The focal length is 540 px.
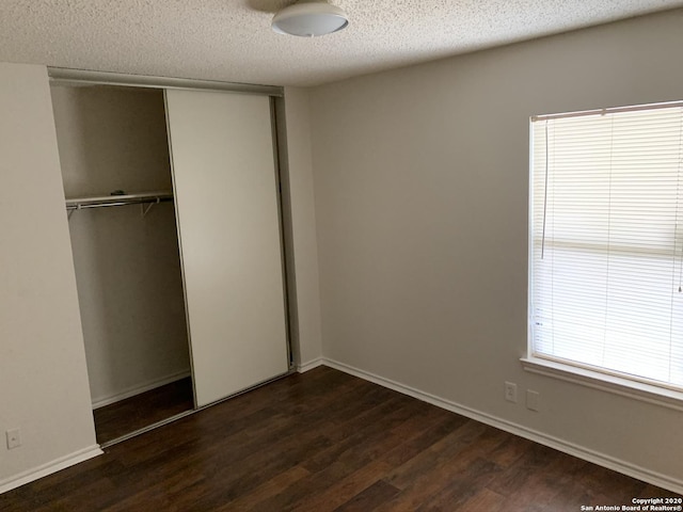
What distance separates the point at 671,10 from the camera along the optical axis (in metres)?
2.44

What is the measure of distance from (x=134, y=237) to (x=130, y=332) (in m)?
0.74

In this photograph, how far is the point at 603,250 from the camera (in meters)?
2.87

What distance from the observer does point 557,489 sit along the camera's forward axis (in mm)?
2793

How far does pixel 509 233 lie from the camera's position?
319 centimetres

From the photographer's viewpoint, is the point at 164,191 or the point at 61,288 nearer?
the point at 61,288

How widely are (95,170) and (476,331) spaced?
2.89 m

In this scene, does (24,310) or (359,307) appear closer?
(24,310)

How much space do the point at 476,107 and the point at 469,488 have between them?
2.16 meters

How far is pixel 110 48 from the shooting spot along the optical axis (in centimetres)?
268

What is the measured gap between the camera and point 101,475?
10.3ft

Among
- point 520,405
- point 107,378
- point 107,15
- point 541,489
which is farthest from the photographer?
point 107,378

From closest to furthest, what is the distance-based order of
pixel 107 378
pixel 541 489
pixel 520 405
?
pixel 541 489, pixel 520 405, pixel 107 378

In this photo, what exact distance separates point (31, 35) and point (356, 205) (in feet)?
7.71

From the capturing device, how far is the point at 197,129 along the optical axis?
3.74 m

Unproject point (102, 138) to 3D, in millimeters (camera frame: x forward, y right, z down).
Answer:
(3910, -1727, -854)

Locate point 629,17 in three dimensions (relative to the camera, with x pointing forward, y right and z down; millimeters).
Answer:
(2549, 1357, -1125)

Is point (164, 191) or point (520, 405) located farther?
point (164, 191)

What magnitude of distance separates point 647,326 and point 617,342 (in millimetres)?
184

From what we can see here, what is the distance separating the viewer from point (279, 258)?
14.3 feet

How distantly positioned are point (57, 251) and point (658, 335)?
329 centimetres

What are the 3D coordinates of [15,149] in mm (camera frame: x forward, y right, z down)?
(2922, -1764, -574)

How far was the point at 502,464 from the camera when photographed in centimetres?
304
